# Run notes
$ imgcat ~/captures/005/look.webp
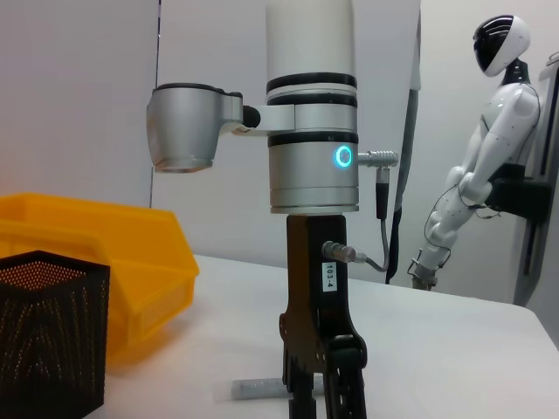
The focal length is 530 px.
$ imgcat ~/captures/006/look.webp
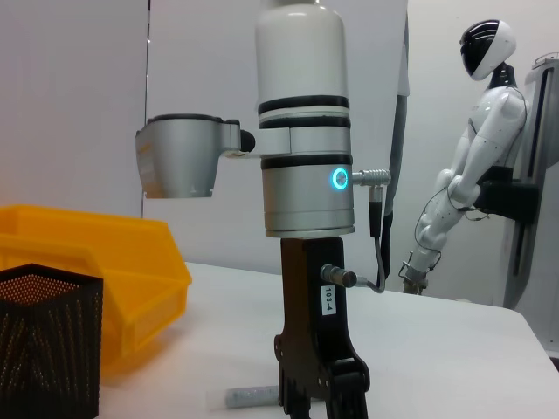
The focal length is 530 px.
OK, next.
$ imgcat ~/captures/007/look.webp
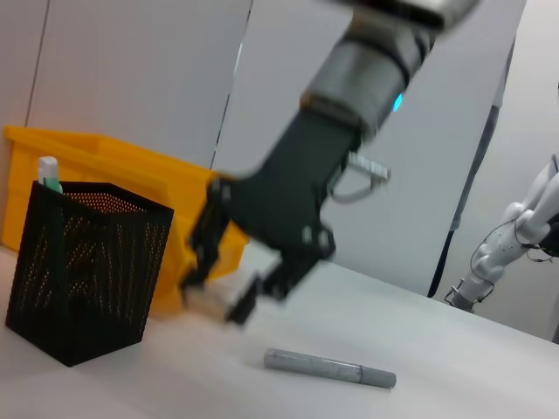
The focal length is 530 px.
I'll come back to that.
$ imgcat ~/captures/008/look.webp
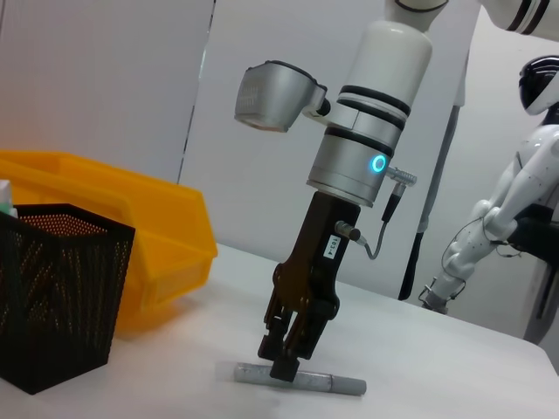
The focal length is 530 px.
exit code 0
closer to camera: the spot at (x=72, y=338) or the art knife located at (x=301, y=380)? the spot at (x=72, y=338)
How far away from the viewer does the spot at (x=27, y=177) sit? 19 in
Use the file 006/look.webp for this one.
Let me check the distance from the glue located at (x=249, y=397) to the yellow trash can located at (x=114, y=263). 9 in
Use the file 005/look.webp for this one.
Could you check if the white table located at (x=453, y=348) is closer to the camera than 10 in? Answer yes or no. no
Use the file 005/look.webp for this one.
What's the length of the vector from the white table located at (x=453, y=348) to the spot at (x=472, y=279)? 75 in
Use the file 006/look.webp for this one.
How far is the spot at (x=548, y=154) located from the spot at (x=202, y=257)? 57 in
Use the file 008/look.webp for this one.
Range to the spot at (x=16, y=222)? 14 in
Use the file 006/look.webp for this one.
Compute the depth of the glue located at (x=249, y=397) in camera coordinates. 17 in
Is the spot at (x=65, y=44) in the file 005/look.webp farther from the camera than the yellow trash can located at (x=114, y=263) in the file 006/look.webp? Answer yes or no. yes
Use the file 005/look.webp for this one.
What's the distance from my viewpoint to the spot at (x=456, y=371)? 21 in
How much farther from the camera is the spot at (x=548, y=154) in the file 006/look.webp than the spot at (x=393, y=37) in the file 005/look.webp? 41 in
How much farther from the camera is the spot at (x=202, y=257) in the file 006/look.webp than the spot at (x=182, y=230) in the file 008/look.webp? 12 in
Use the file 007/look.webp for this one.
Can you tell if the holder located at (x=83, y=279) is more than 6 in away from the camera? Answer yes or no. yes
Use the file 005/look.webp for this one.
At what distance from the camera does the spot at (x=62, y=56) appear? 29 in
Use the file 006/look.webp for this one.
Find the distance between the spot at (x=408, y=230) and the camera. 98 in
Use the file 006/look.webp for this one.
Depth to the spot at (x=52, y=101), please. 26 in
